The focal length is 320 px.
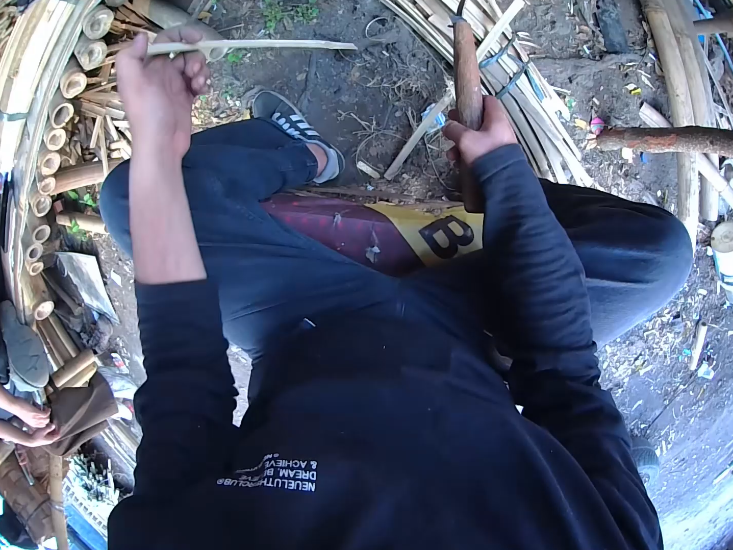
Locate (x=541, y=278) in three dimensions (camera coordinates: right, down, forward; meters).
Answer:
(0.170, 0.002, 0.271)

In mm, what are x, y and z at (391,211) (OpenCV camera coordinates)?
(40, -101, 488)

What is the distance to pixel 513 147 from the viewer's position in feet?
0.893

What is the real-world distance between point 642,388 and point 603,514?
125.7 centimetres

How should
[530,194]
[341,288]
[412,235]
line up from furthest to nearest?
[412,235], [341,288], [530,194]

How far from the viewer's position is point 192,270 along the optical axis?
0.266 meters

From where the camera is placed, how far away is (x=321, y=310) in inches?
14.95

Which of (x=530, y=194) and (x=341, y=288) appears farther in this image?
(x=341, y=288)

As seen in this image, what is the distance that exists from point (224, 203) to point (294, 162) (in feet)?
0.770

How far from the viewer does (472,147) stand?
0.276 m

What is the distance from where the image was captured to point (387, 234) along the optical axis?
1.581 feet

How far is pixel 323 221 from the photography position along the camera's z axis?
48.8 centimetres

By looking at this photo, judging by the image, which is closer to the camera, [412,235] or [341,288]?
[341,288]

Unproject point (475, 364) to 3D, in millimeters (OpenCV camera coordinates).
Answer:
(106, 87, 285)

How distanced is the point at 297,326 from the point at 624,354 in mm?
1122

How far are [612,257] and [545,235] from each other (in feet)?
0.342

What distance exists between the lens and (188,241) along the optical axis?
25.7cm

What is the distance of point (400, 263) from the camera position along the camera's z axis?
494 millimetres

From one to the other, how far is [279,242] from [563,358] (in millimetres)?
352

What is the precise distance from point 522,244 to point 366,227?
256mm

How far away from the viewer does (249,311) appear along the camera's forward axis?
380 mm

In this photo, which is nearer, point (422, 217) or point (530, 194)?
point (530, 194)

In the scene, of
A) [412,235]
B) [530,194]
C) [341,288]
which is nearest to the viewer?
[530,194]
